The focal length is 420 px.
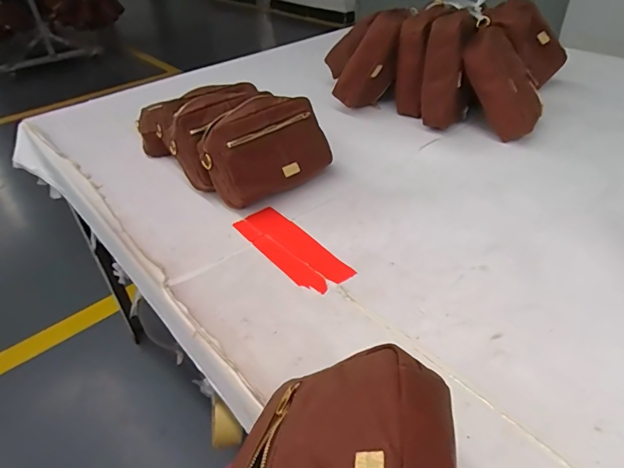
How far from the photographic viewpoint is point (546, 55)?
90.1 centimetres

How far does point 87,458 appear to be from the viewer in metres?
1.42

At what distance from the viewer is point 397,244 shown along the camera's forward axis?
56.5cm

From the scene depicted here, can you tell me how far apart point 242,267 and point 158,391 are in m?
1.13

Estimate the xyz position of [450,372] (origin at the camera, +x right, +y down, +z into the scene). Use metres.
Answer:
(0.134, 0.134, 0.402)

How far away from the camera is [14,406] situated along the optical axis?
54.74 inches

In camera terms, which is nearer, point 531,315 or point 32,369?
point 531,315

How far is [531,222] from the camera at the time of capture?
0.60 m

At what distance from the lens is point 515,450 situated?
345mm

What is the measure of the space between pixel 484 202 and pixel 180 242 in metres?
0.46

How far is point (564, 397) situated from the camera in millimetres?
381

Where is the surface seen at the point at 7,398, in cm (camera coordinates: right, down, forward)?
(-101.4, 54.8, 138.6)

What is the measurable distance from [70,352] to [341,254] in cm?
132.8

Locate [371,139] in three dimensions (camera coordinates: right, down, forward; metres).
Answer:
(0.112, -0.177, 0.779)

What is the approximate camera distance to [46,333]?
1.47 metres

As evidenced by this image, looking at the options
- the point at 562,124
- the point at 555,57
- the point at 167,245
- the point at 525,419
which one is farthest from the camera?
the point at 562,124

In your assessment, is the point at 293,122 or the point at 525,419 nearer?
the point at 525,419

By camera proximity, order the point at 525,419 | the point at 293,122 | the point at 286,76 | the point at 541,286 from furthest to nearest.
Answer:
the point at 286,76, the point at 293,122, the point at 541,286, the point at 525,419

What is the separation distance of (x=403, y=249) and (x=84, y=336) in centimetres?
135.1

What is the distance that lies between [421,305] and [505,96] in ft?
1.58

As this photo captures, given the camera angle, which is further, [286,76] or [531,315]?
[286,76]

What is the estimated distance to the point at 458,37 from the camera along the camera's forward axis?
0.73 metres

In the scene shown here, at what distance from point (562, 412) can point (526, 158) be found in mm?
510
